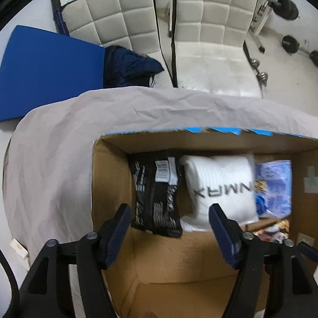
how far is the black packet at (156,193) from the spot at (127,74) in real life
About 52.8 cm.
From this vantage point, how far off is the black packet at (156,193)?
About 19.8 cm.
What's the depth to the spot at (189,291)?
About 17.7 cm.
